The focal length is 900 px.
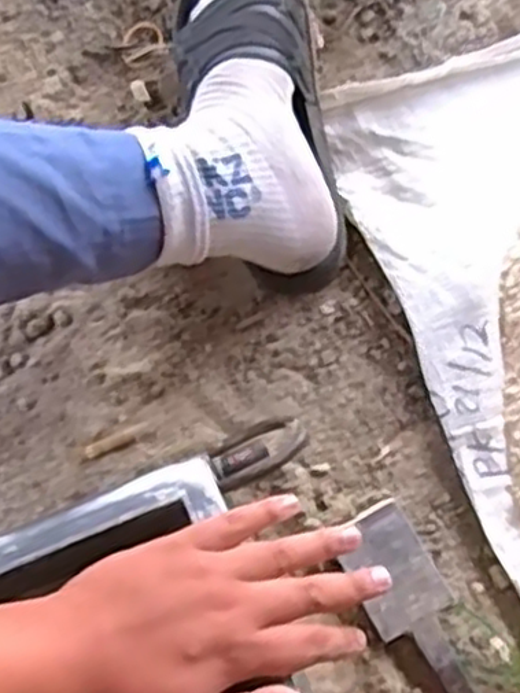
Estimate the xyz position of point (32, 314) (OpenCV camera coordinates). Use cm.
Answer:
(-17.5, -2.5, 70.4)

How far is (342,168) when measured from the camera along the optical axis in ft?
2.374

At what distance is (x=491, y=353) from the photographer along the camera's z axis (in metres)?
0.648

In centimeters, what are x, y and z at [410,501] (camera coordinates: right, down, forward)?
(11.0, 11.2, 64.7)

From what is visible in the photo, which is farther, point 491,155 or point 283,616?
point 491,155

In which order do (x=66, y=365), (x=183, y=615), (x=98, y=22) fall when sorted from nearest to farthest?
(x=183, y=615)
(x=66, y=365)
(x=98, y=22)

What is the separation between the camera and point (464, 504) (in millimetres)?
643

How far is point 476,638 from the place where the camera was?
61.8cm

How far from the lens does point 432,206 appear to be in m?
0.694

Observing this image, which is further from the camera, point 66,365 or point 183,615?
point 66,365

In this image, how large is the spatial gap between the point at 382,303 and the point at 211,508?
0.777 ft

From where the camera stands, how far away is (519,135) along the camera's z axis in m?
0.701

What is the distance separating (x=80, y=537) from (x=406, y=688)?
0.810ft

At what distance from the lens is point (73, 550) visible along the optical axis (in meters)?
0.525

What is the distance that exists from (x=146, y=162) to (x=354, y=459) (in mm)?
259

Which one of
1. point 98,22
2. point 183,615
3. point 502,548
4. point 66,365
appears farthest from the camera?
point 98,22

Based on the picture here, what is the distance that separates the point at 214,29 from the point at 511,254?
0.932ft

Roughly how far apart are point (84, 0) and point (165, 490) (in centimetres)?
47.2

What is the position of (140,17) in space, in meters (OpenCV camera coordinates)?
(-0.104, -0.289, 0.784)

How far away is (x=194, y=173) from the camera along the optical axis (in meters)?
0.587

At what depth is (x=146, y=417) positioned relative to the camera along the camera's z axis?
0.676 metres

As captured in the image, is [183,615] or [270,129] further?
[270,129]

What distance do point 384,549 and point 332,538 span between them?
0.358ft
